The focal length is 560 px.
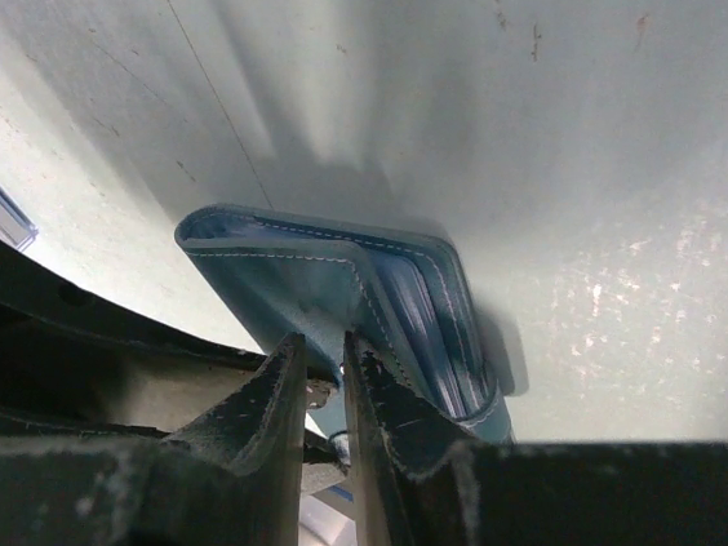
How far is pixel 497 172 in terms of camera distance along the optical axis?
9.7cm

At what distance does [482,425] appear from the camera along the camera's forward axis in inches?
5.86

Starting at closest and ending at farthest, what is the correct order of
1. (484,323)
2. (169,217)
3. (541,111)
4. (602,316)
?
(541,111), (602,316), (484,323), (169,217)

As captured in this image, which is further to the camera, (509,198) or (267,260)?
(267,260)

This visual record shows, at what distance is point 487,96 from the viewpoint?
8.7cm

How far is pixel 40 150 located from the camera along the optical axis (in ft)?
0.669

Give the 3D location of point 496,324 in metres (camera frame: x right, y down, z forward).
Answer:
(0.030, 0.012, 0.131)

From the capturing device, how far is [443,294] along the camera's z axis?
0.125 metres

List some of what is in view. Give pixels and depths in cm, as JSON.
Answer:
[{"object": "wallet", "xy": [345, 282], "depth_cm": 13.0}]

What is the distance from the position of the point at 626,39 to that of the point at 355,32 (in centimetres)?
4.1

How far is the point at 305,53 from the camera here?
9.9 cm

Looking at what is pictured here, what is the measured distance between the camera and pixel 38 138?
196 millimetres

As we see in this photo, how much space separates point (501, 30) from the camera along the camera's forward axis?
7.8cm

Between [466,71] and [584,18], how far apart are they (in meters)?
0.019

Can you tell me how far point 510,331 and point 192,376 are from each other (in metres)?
0.089

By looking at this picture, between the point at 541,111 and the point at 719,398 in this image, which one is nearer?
the point at 541,111

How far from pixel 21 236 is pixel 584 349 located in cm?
29.0

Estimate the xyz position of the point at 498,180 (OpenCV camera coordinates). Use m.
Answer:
(0.023, -0.016, 0.098)
